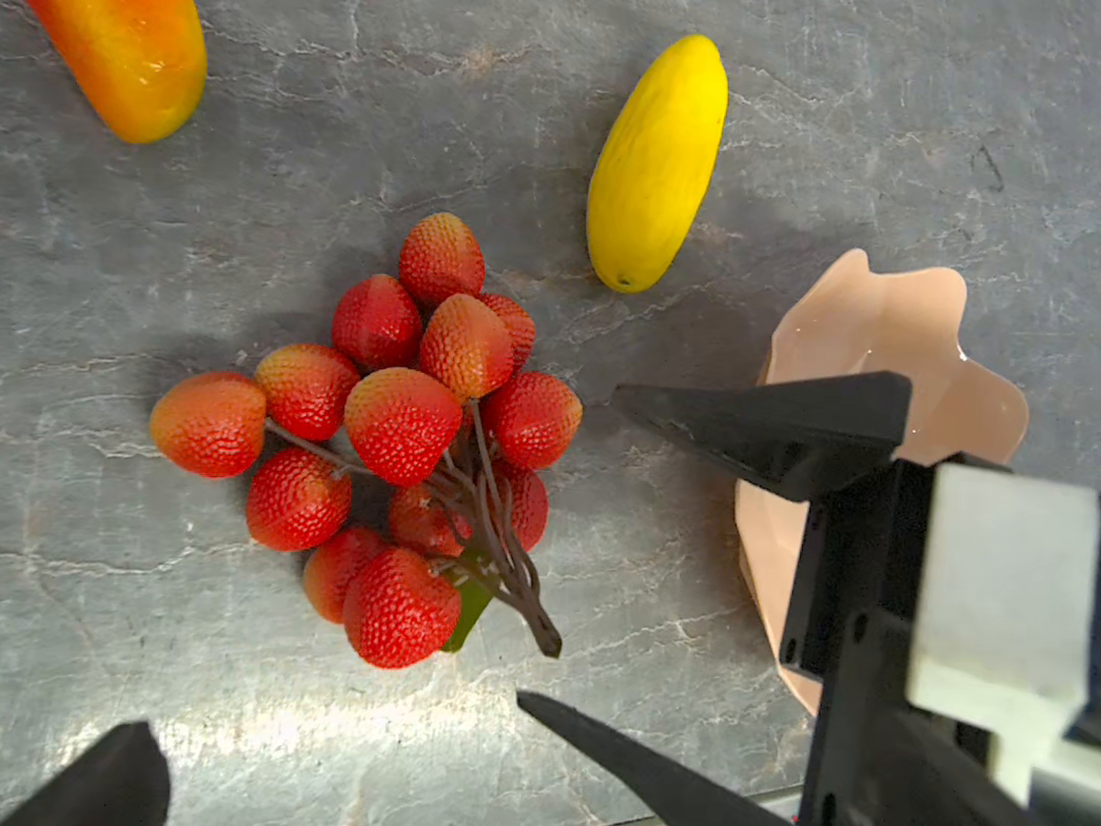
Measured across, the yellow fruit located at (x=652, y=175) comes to 2.0 in.
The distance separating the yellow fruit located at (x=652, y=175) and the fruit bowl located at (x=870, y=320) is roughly 7.2 in.
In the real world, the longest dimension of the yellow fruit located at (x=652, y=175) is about 5.0 in.
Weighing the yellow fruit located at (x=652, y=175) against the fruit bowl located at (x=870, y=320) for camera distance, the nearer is the yellow fruit.
